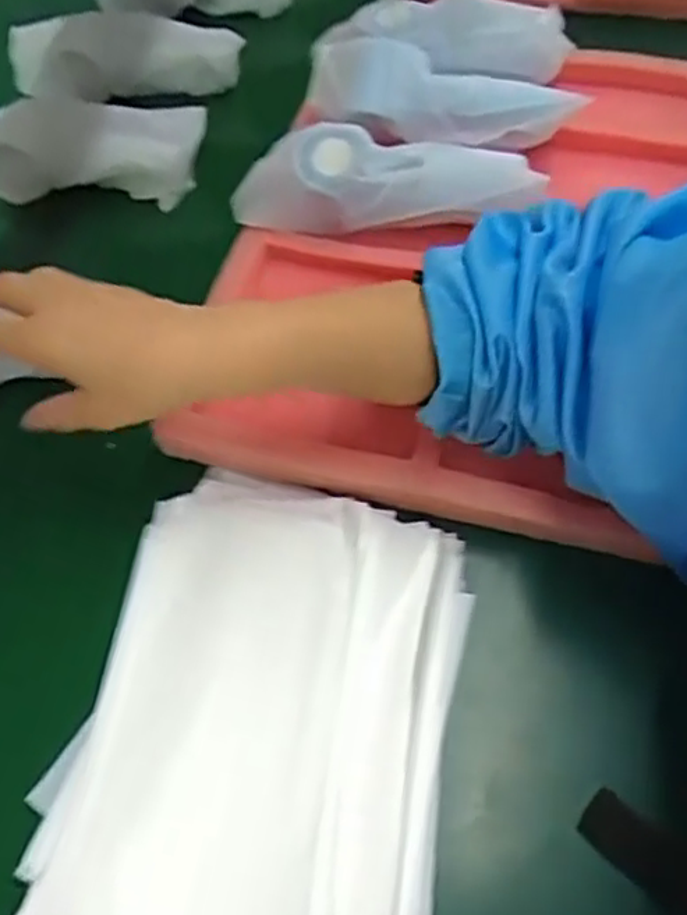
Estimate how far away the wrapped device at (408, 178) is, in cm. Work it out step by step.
Edges: (242, 180), (548, 180)
Real size ~ 21.4 cm
Size in the image = 548 - 242 = 306 px
Focal length ~ 830 px
Depth = focal length * real size / size in the image = 830 * 21.4 / 306 = 58.0 cm
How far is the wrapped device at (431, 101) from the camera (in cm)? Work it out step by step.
Edges: (312, 65), (552, 135)
Real size ~ 18.6 cm
Size in the image = sqrt((552 - 312)**2 + (135 - 65)**2) = 250 px
Depth = focal length * real size / size in the image = 830 * 18.6 / 250 = 61.8 cm
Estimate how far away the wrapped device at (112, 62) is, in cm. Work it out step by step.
Edges: (8, 56), (239, 56)
Real size ~ 20.1 cm
Size in the image = 239 - 8 = 231 px
Depth = focal length * real size / size in the image = 830 * 20.1 / 231 = 72.2 cm
